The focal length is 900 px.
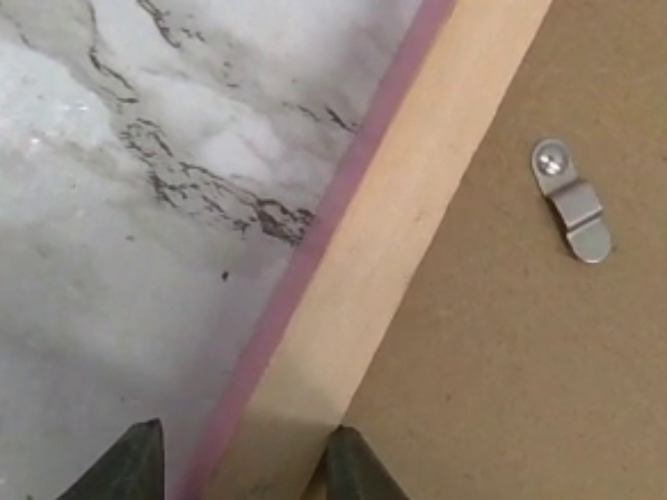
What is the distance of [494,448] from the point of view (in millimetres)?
161

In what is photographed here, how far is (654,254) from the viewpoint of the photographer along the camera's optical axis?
16.8 cm

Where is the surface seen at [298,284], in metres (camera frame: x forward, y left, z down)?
(0.148, 0.006, 0.006)

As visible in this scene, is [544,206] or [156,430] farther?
[544,206]

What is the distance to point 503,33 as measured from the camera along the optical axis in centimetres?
15.0

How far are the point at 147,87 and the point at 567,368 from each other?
8.9cm

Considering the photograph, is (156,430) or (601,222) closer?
(156,430)

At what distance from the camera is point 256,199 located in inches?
6.22

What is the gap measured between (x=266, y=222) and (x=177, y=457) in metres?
0.044

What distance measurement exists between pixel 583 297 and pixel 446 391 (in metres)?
0.031

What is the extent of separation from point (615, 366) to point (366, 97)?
6.7cm

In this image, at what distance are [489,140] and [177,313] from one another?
0.062 metres

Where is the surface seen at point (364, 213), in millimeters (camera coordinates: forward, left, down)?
(144, -5, -6)

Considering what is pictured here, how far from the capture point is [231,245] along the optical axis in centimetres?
15.7

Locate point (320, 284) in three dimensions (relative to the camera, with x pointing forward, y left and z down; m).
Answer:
(0.142, 0.002, 0.006)

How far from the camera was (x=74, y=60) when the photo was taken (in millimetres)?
150

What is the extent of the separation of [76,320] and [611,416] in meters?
0.098

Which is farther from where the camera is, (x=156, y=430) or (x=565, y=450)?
(x=565, y=450)

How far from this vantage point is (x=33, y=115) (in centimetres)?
14.8

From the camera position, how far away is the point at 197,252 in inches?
6.11

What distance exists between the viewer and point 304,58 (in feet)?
0.525
